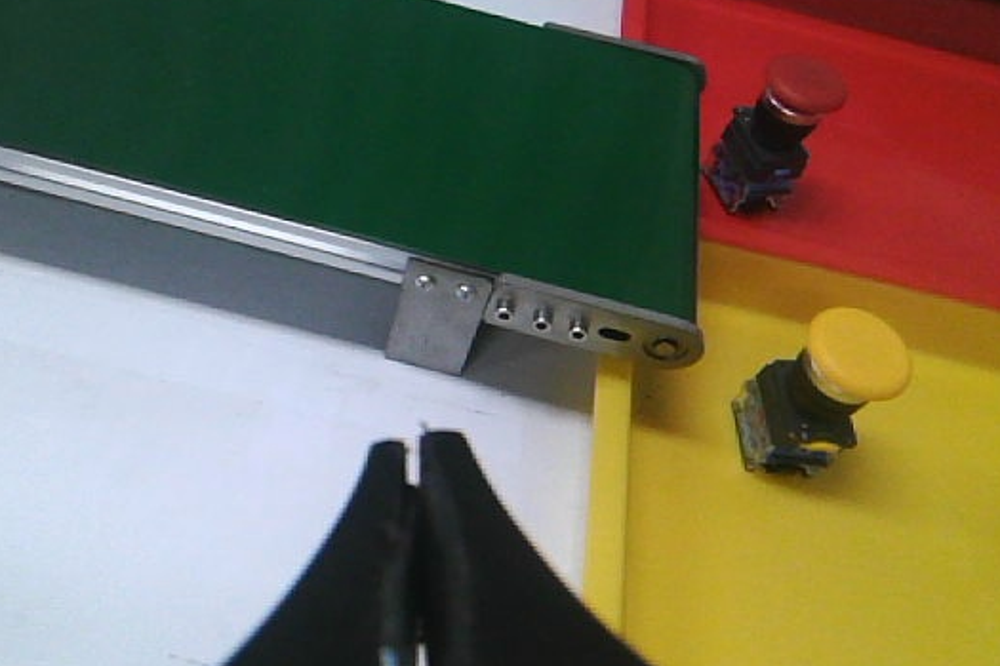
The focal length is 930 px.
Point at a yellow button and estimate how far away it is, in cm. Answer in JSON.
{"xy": [825, 379], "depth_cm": 33.7}
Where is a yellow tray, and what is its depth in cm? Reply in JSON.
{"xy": [873, 621], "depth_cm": 35.4}
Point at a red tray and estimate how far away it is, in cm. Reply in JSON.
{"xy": [930, 183], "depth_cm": 50.8}
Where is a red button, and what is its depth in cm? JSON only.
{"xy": [778, 122], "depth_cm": 43.3}
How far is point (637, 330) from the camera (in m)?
0.34
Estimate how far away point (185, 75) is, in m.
0.38
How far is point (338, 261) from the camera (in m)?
0.35
